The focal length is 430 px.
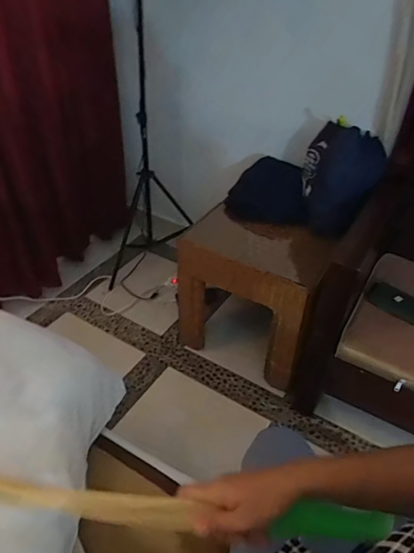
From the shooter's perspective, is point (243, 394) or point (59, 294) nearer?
point (243, 394)

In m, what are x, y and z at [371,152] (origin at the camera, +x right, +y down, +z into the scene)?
(0.483, -0.364, 1.267)

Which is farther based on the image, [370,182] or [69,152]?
[69,152]

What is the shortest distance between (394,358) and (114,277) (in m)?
1.203

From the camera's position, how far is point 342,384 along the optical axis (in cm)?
121.5

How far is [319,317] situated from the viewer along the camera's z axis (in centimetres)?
122.3

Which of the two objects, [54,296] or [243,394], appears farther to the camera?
[54,296]

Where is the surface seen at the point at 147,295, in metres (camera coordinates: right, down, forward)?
(-0.259, 0.080, 1.862)

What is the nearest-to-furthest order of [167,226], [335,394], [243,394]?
[335,394] < [243,394] < [167,226]

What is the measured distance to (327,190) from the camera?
1.333 m

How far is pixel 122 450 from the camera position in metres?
0.718

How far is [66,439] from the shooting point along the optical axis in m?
0.553

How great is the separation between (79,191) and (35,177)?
25.1 cm

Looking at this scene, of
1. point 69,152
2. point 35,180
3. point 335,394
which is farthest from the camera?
point 69,152

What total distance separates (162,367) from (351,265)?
754 mm

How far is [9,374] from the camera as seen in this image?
1.904ft

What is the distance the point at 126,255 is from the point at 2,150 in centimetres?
63.0

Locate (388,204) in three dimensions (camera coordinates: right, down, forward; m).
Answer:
(0.564, -0.223, 1.344)

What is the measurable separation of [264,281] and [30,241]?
40.06 inches

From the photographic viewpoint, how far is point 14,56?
4.968 feet

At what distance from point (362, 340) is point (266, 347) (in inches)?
15.62

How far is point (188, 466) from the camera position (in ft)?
3.474

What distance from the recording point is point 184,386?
56.84 inches
